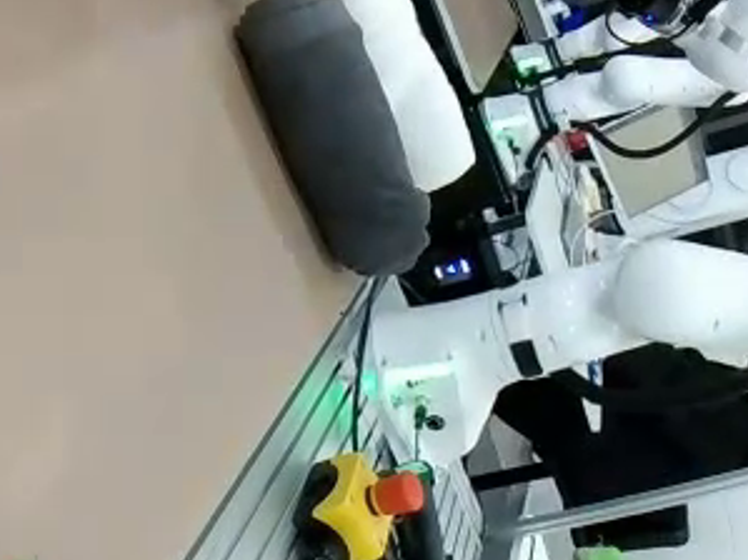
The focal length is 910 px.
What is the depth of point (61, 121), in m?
0.403
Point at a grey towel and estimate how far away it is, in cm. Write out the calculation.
Location: (326, 128)
Endpoints: (277, 153), (389, 109)
Size in the image = √((389 − 277)² + (153 − 109)²) = 120 px
True size ≈ 8.2 cm
Depth = focal length × true size ÷ size in the image = 910 × 8.2 ÷ 120 = 62.2 cm
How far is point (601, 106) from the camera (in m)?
1.954
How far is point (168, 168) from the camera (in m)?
0.476
